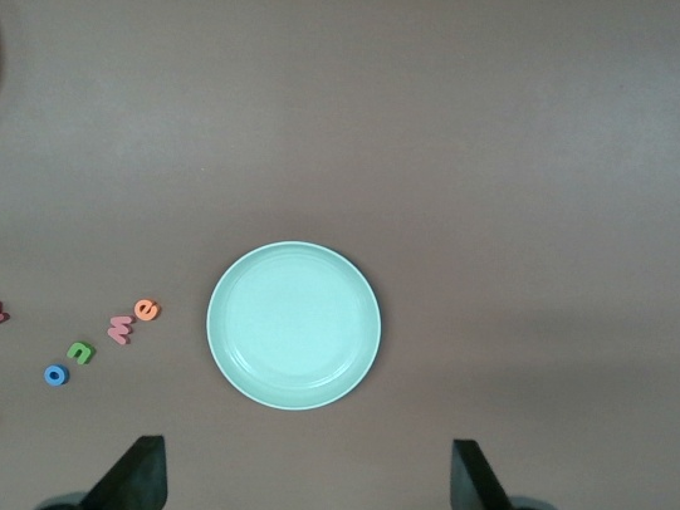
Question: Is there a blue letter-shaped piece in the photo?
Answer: Yes, there is a blue piece shaped like the letter "o".

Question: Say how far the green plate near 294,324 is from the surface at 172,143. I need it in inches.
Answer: 9.9

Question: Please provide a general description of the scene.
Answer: The photo shows a plain greyish-brown surface viewed from above, with a round, pale turquoise plate resting on it. Several small, colourful letter-shaped pieces lie to the left of the plate. Two dark gripper fingers are visible at the bottom edge of the image.

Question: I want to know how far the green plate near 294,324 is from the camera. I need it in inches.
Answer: 22.6

